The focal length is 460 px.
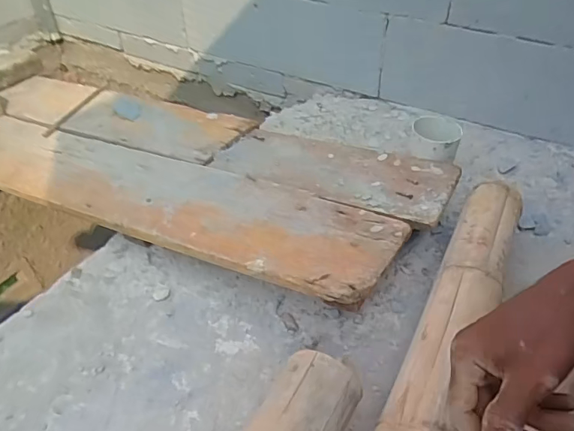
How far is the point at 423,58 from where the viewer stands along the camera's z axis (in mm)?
995

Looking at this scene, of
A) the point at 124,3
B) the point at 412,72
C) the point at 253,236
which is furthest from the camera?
the point at 124,3

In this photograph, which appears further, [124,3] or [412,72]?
[124,3]

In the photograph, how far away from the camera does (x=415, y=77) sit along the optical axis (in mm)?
1028

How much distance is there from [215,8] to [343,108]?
43.5 centimetres

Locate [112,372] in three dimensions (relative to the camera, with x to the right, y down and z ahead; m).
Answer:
(-0.225, 0.202, 0.617)

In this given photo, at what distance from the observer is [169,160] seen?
87.6 centimetres

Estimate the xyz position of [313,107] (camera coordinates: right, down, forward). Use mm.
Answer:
(65, -260, 1120)

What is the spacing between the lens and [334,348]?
62.7cm

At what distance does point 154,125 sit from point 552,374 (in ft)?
2.875

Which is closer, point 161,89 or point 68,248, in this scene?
point 161,89

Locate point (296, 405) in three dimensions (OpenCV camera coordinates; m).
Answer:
(0.009, 0.186, 0.455)

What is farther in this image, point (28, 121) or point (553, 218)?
point (28, 121)

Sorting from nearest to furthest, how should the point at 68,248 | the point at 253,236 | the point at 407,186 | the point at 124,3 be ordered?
the point at 253,236 < the point at 407,186 < the point at 124,3 < the point at 68,248

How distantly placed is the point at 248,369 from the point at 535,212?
1.876 ft

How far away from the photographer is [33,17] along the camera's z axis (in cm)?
152.5

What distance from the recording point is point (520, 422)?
0.301m

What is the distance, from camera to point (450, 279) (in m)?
0.571

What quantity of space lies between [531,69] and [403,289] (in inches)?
21.46

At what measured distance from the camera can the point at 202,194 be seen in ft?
2.524

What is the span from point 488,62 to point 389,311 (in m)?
0.581

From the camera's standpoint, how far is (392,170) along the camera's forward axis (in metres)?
0.783

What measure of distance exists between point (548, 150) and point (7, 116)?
1172 mm
